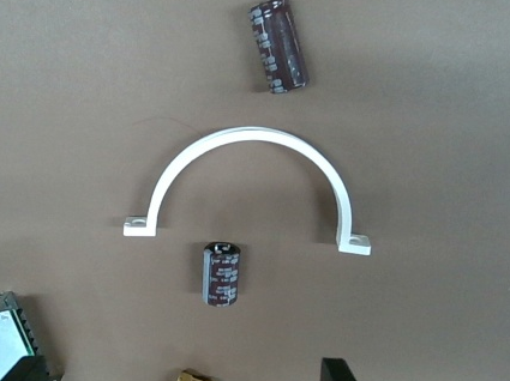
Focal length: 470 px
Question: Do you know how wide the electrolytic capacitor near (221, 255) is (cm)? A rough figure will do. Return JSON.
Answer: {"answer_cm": 3}

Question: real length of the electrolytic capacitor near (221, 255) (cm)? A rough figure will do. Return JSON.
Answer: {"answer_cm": 5}

